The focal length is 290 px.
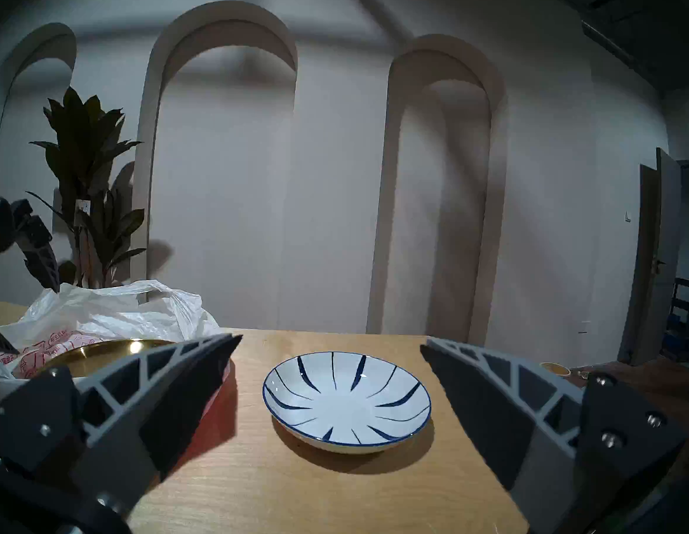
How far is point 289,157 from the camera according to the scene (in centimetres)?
162.6

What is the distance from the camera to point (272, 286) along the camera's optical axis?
5.618 ft

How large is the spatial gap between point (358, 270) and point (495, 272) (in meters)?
0.911

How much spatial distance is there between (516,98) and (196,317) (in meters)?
2.151

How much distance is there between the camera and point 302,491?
23.5 centimetres

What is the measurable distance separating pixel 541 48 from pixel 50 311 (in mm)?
2732

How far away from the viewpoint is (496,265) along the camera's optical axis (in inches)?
71.65

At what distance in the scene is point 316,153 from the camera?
1.510 metres

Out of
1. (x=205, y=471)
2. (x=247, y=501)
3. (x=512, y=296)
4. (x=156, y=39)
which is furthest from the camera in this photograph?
(x=512, y=296)

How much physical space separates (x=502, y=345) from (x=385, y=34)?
209.2 cm

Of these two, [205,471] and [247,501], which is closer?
[247,501]

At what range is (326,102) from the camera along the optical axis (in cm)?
146.9

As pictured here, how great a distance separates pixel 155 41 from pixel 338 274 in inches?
64.38

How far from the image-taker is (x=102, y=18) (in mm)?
1084

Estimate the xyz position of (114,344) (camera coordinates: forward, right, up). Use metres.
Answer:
(0.400, -0.364, -0.126)

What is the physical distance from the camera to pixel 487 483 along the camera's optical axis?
25.2 cm

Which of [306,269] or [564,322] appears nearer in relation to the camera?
[306,269]

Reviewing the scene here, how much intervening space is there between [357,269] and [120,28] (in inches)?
75.69

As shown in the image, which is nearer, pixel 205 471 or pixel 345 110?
pixel 205 471

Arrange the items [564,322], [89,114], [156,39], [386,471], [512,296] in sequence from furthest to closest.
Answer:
[564,322], [512,296], [156,39], [89,114], [386,471]

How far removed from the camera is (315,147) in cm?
150.2

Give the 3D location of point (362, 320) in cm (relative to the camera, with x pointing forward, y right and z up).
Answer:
(171.3, 10.9, -32.2)

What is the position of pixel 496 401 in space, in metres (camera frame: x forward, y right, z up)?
(0.071, 0.039, -0.035)
